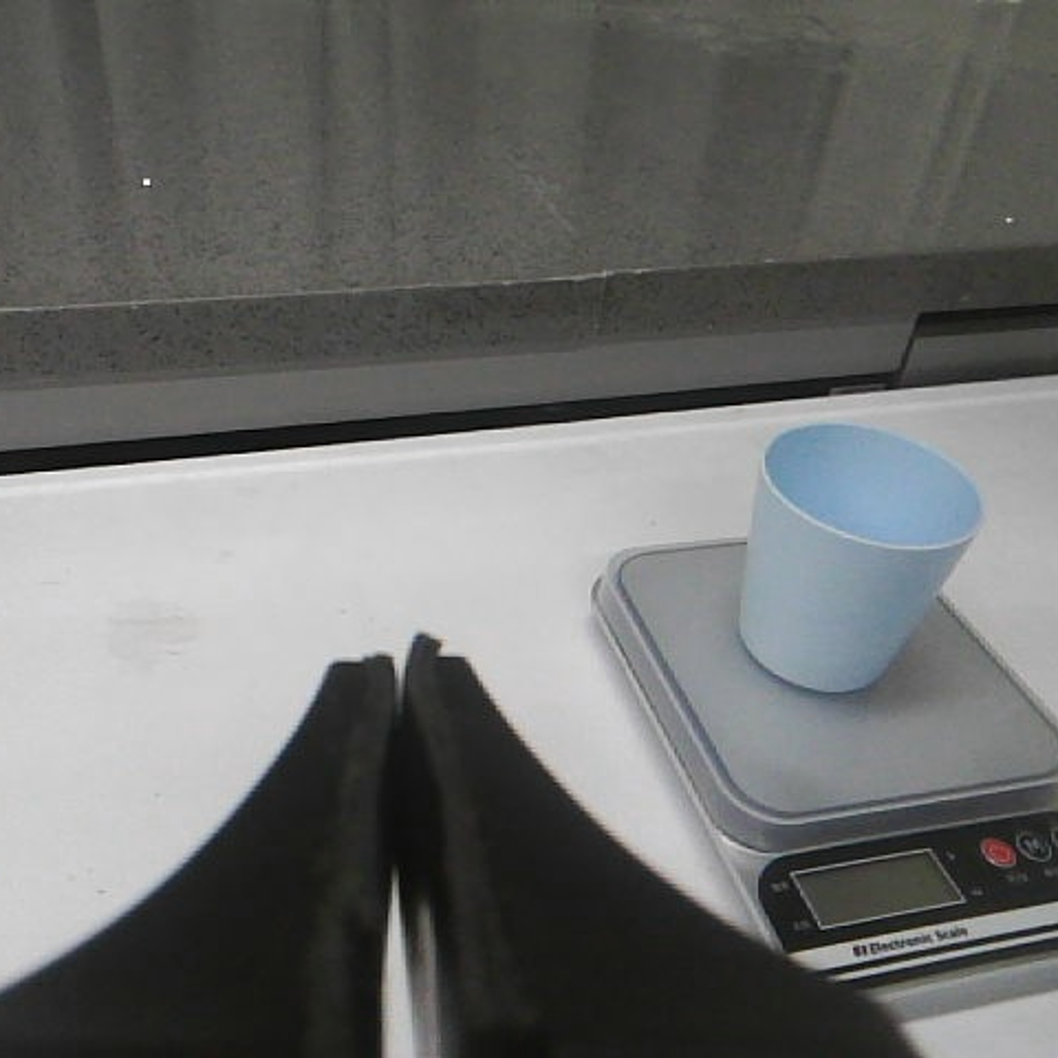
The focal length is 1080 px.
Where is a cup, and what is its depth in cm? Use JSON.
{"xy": [867, 516], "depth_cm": 41.4}
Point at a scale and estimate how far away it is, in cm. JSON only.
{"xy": [902, 825], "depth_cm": 38.6}
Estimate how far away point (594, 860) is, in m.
0.08
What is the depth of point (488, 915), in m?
0.07
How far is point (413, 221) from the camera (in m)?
0.62
